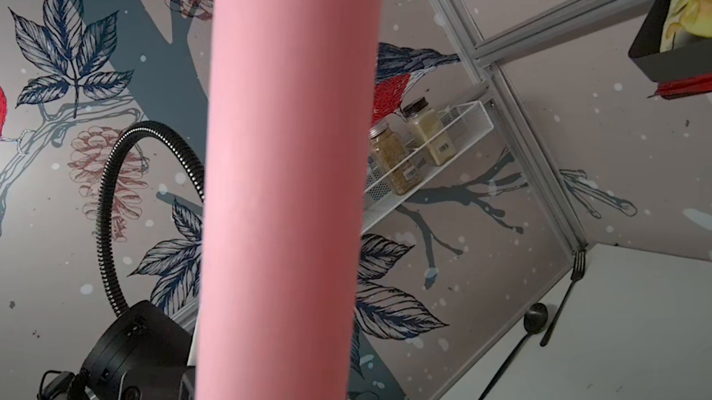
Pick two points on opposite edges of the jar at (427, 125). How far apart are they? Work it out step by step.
True size: about 10.6 cm
Opposite edges: (413, 102), (448, 160)
Apparent size = sqrt((448 - 413)^2 + (160 - 102)^2) = 68 px
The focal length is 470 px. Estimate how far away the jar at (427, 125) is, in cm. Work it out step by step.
Distance = focal length * true size / apparent size = 470 * 10.6 / 68 = 73.3 cm
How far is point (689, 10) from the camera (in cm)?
42.3
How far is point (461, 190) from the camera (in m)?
0.92
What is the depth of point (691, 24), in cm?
41.8
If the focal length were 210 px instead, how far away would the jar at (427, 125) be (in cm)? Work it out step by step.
Distance = focal length * true size / apparent size = 210 * 10.6 / 68 = 32.7 cm
